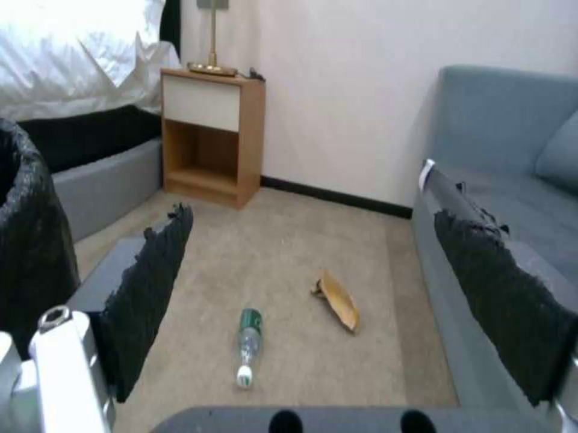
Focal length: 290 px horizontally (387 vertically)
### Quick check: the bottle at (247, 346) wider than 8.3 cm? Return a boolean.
false

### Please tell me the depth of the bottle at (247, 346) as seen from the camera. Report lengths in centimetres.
Its depth is about 67.7 cm.

